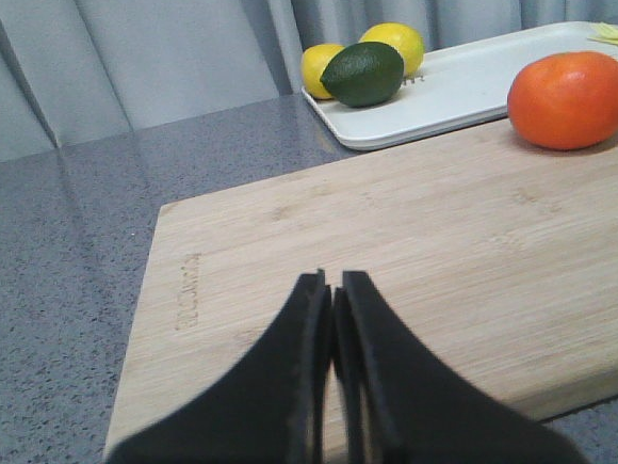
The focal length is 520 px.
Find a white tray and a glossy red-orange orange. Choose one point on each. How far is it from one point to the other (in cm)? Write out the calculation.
White tray: at (457, 91), depth ≈ 54.0 cm
Glossy red-orange orange: at (569, 100), depth ≈ 30.7 cm
Gap across the image ≈ 4.9 cm
Depth gap = 54.0 − 30.7 = 23.3 cm
Total distance = √(gap across the image² + depth gap²) = √(4.9² + 23.3²) = 23.8 cm
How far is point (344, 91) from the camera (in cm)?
51.5
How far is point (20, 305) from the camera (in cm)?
31.5
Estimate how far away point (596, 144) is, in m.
0.333
